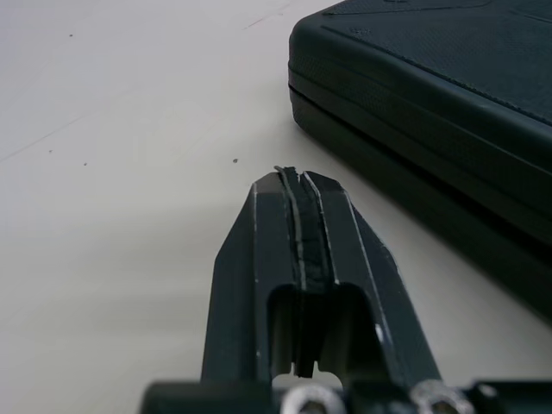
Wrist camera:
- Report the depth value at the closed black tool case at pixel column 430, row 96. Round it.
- Roughly 10 cm.
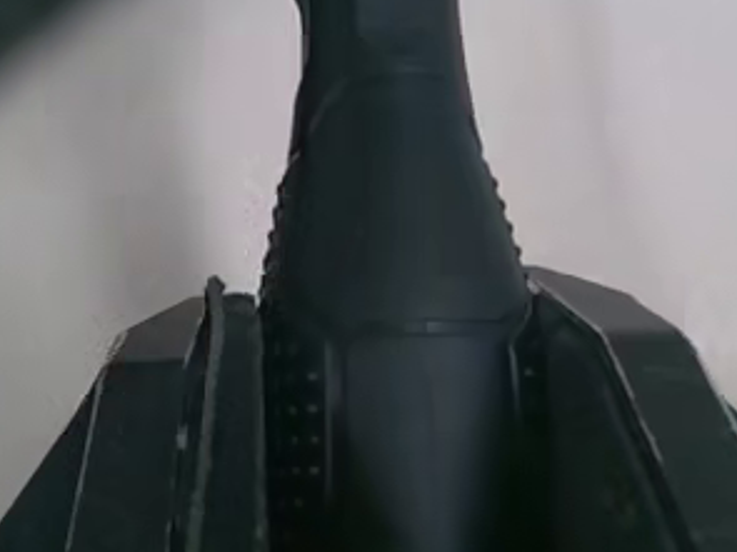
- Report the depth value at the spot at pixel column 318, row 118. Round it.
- Roughly 9 cm.
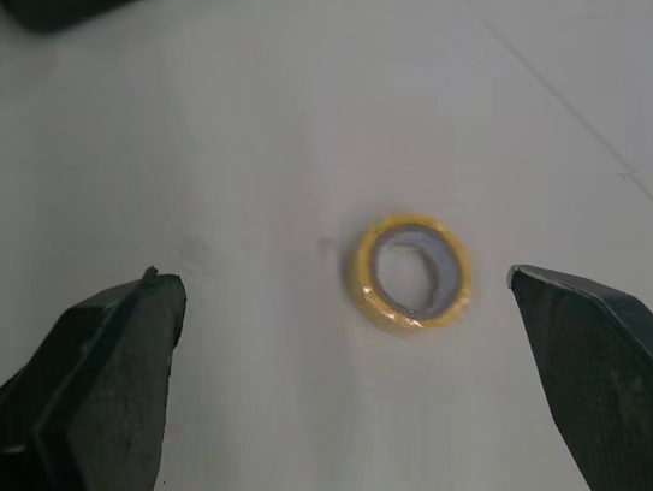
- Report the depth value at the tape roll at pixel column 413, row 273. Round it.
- Roughly 21 cm.
